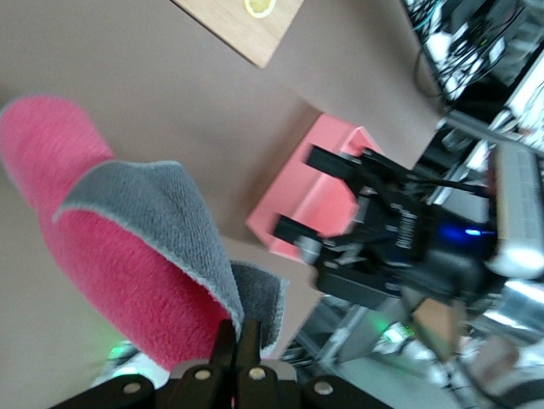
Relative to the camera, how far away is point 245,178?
0.838m

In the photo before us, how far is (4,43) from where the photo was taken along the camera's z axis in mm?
432

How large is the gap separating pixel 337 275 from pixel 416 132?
1.135 metres

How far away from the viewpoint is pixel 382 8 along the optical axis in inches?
33.49

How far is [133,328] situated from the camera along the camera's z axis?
175mm

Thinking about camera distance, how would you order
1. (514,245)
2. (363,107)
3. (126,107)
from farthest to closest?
1. (363,107)
2. (126,107)
3. (514,245)

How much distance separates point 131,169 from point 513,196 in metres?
0.266

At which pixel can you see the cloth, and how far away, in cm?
[116,249], 17.9 cm

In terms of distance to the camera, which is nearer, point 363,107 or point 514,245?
point 514,245

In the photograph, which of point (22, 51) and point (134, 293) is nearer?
point (134, 293)

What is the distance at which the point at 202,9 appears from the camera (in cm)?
55.7

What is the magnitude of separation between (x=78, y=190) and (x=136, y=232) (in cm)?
4.1

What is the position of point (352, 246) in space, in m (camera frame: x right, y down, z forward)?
(0.061, 0.031, 0.304)

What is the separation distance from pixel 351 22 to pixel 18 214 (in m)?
0.694

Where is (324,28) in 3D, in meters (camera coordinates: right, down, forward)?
(0.102, -0.339, 0.764)

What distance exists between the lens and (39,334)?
2.264ft

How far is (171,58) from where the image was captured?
1.898 feet

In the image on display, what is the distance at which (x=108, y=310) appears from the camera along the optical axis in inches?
7.08
